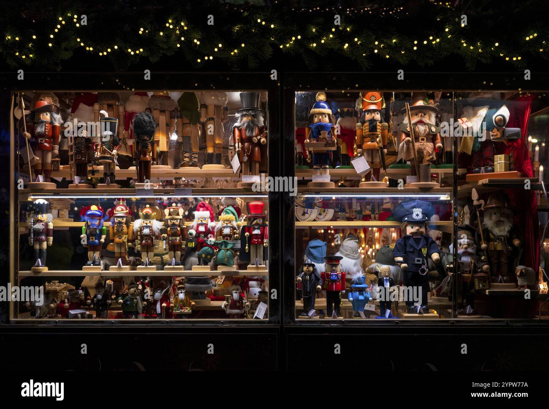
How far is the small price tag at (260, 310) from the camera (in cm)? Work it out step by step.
Edge pixels: (263, 302), (257, 318)
True size ≈ 15.4 cm
Apparent size = √((263 - 257)² + (318 - 302)²) = 17 px
Focal length ≈ 400 px
Distance from the camera = focal length · true size / apparent size = 400 · 15.4 / 17 = 362.4 cm
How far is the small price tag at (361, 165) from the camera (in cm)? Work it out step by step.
Edge pixels: (355, 157), (365, 174)
True size ≈ 18.5 cm
Apparent size = √((365 - 355)² + (174 - 157)²) = 20 px
Distance from the camera = focal length · true size / apparent size = 400 · 18.5 / 20 = 370.0 cm
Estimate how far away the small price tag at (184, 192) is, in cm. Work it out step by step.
Edge pixels: (174, 192), (191, 192)
True size ≈ 16.0 cm
Apparent size = 191 - 174 = 17 px
Distance from the camera = focal length · true size / apparent size = 400 · 16.0 / 17 = 376.5 cm
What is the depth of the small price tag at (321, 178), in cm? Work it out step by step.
Edge pixels: (312, 178), (330, 178)
True size ≈ 16.6 cm
Apparent size = 330 - 312 = 18 px
Distance from the camera = focal length · true size / apparent size = 400 · 16.6 / 18 = 368.9 cm
